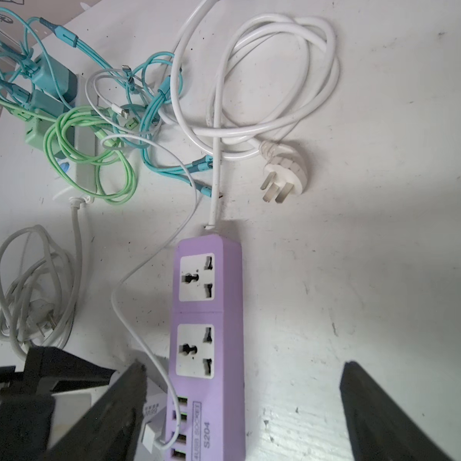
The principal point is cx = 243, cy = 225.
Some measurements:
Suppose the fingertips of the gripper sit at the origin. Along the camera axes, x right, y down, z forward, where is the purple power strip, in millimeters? (-27, 22, 96)
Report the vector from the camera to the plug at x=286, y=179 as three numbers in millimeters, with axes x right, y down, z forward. (31, -33, 197)
